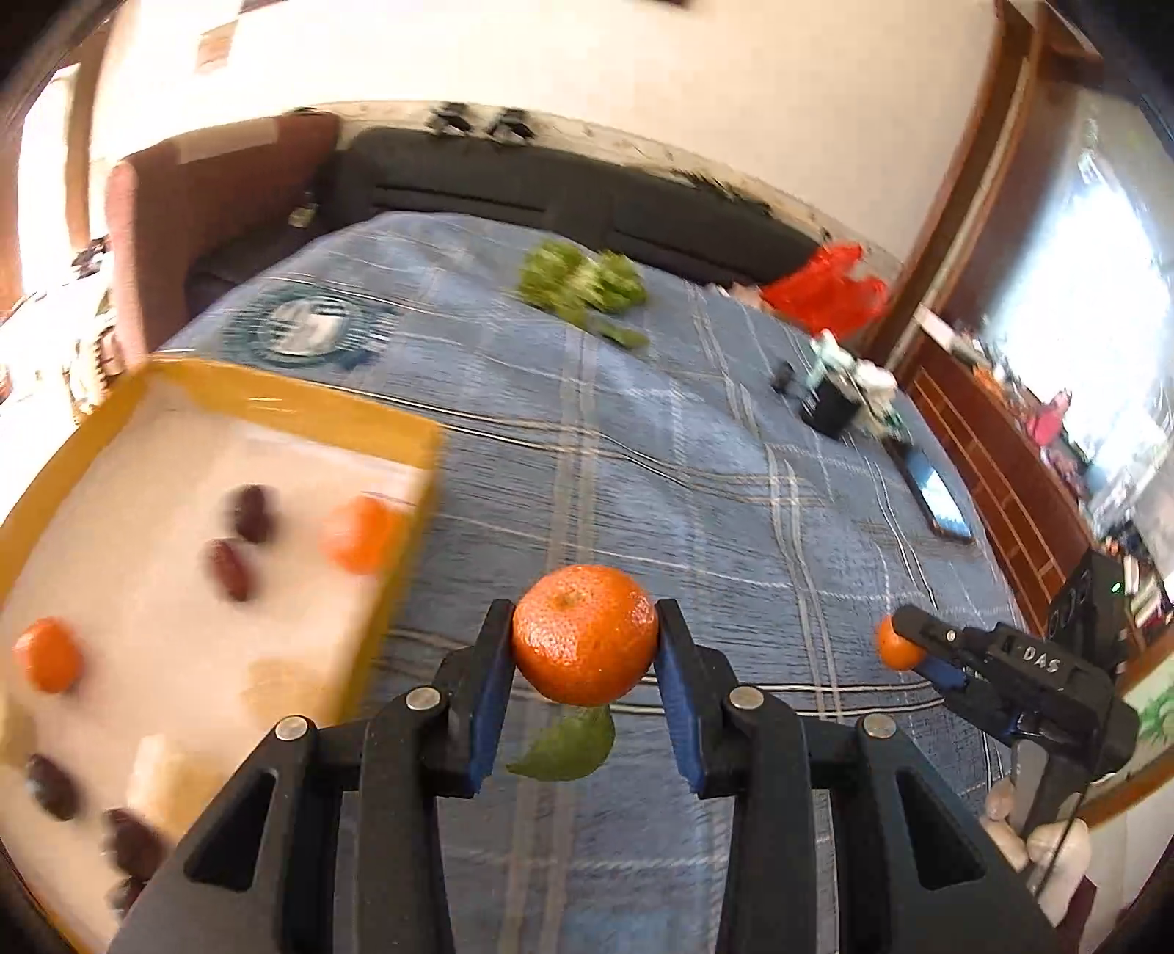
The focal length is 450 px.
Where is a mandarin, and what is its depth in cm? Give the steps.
Location: (585, 633)
Edge pixels: (512, 633), (657, 638)
Size in the image = √((657 - 512)² + (638 - 633)²) = 145 px
Physical size ≈ 3.4 cm
Depth = focal length · physical size / size in the image = 450 · 3.4 / 145 = 10.6 cm
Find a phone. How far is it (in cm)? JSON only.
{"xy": [940, 500], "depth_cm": 38.5}
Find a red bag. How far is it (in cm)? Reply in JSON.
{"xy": [818, 285], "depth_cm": 100.1}
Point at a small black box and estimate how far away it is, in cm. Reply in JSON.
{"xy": [833, 408], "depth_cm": 39.6}
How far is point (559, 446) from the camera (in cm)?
28.6
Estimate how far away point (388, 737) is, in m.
0.06
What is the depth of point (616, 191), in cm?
120.3
